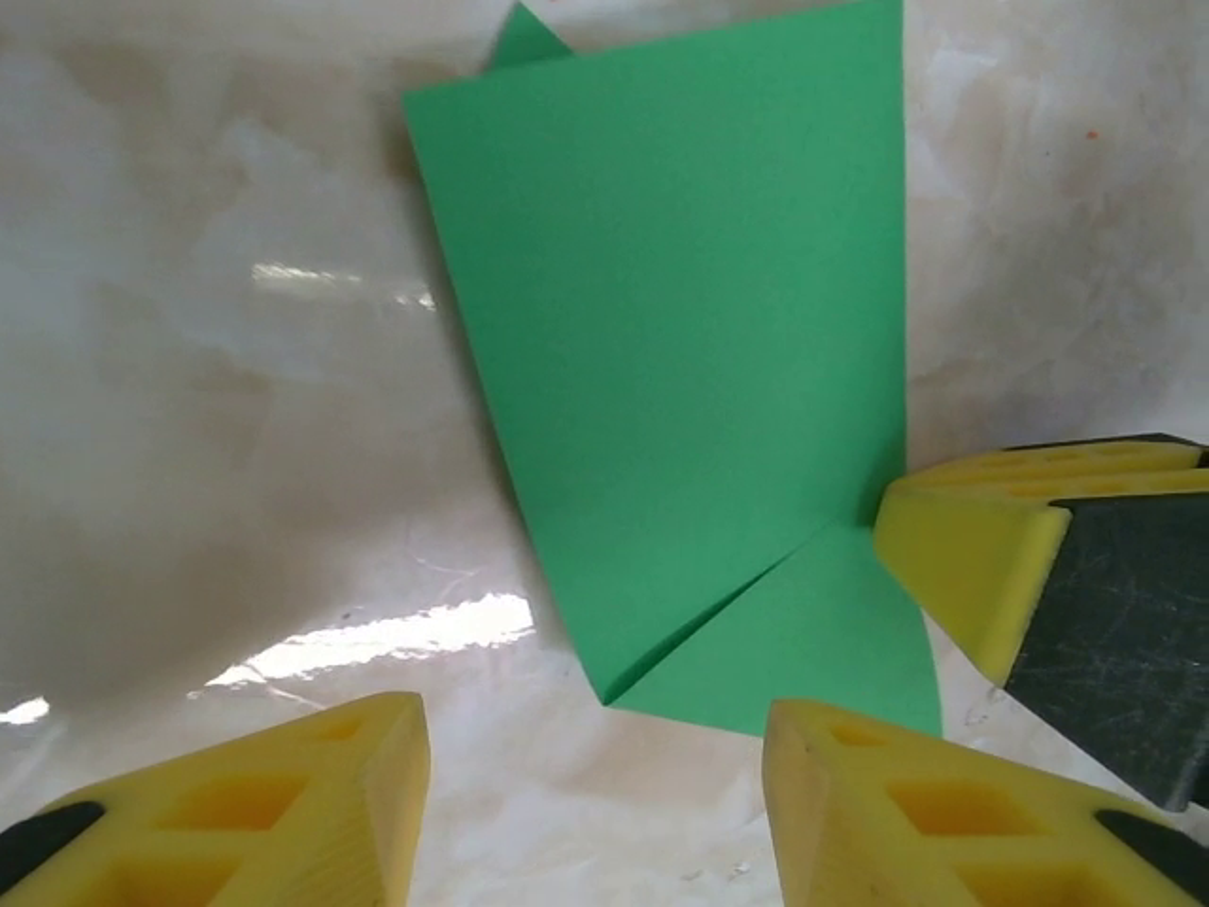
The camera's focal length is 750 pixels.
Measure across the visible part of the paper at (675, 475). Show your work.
Physical span ≈ 12.5 cm
Opposite edges: (652, 44), (689, 718)
Span in pixels = √((689 − 652)² + (718 − 44)²) = 675 px
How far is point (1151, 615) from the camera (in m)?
0.118
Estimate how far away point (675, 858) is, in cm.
16.6
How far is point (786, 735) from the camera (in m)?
0.084
